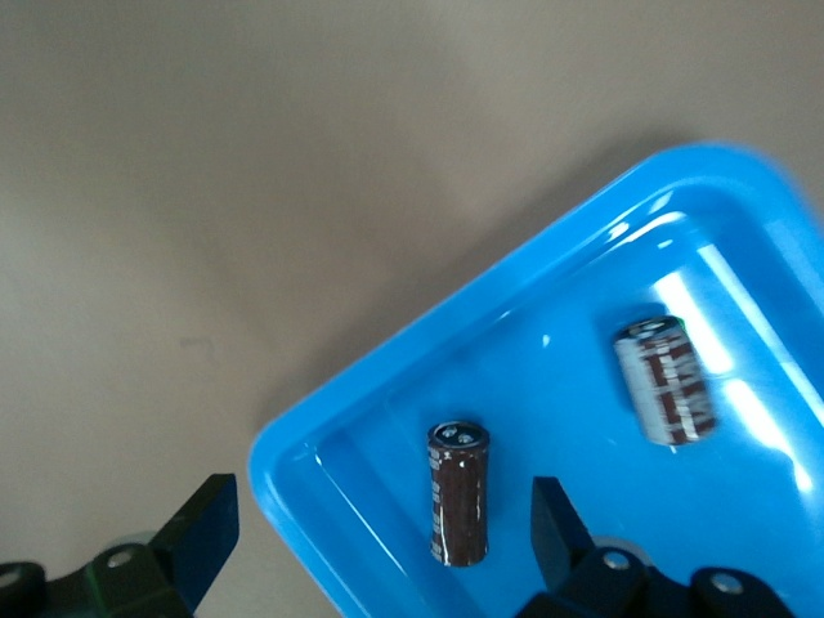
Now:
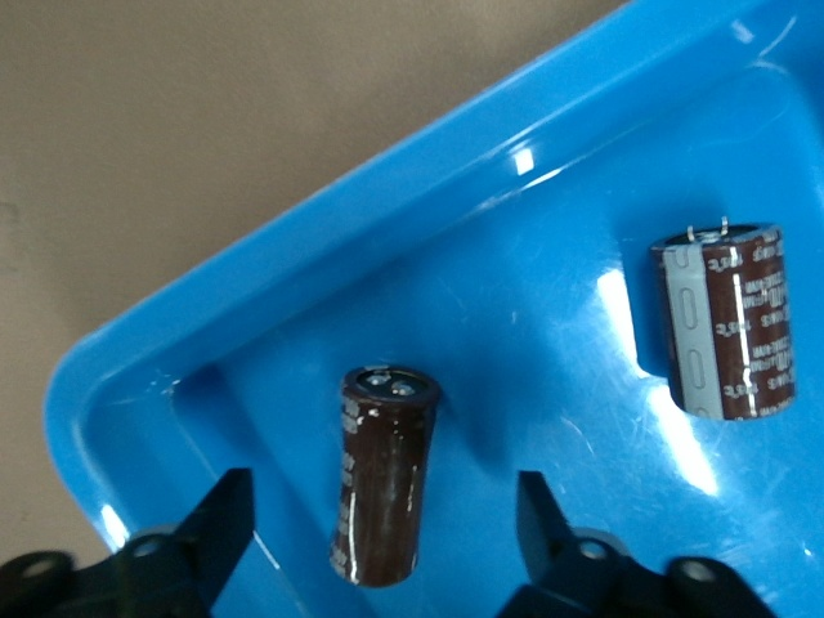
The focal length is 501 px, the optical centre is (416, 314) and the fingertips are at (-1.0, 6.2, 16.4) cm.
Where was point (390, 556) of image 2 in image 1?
[469, 546]
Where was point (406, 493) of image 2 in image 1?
[474, 505]
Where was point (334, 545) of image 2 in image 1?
[432, 541]
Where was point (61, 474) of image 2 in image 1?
[262, 507]
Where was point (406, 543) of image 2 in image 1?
[479, 537]
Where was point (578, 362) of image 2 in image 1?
[580, 409]
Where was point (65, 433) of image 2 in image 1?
[262, 482]
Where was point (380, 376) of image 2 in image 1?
[450, 430]
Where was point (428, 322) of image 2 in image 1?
[478, 389]
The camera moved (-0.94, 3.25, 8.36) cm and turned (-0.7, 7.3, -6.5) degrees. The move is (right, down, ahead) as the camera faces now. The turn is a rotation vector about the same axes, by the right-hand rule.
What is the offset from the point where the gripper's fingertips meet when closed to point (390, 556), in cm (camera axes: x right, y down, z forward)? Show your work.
In image 1: (469, 546)
Lens distortion: small
Without the rotation = (469, 546) rotated by (0.7, -7.3, 6.5) degrees = (379, 539)
Shift in y = 539 - 556 = -17 px
Pixels from centre = 539 - 314 = 225 px
Depth = (focal length × move down - pixels from centre × move ahead) / shift = (501 × 3.25 - 225 × 8.36) / (-17) = (1628.25 - 1881) / (-17) = -252.75 / (-17) = 14.9 cm
Right of the camera = (x - centre x) × depth / focal length = (390 - 416) × 14.9 / 501 = -0.8 cm
Down from the camera = (y - centre y) × depth / focal length = (556 - 314) × 14.9 / 501 = 7.2 cm
From the fingertips = (right, down, depth) - fingertips = (-0.8, 7.2, 14.9) - (-1.0, 6.2, 16.4) = (0.2, 1.0, -1.5) cm
Is that point where the fingertips would close? yes
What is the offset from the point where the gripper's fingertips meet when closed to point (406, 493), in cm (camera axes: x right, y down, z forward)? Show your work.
In image 1: (474, 505)
Lens distortion: small
Without the rotation = (474, 505) rotated by (0.7, -7.3, 6.5) degrees = (389, 499)
Shift in x = 389 - 406 = -17 px
Pixels from centre = 389 - 416 = -27 px
Depth = (focal length × move right - pixels from centre × move ahead) / shift = (501 × (-0.94) - (-27) × 8.36) / (-17) = (-470.94 - (-225.72)) / (-17) = -245.22 / (-17) = 14.4 cm
Right of the camera = (x - centre x) × depth / focal length = (406 - 416) × 14.4 / 501 = -0.3 cm
Down from the camera = (y - centre y) × depth / focal length = (493 - 314) × 14.4 / 501 = 5.1 cm
From the fingertips = (right, down, depth) - fingertips = (-0.3, 5.1, 14.4) - (-1.0, 6.2, 16.4) = (0.7, -1.1, -2.0) cm
Is that point where the fingertips would close? maybe
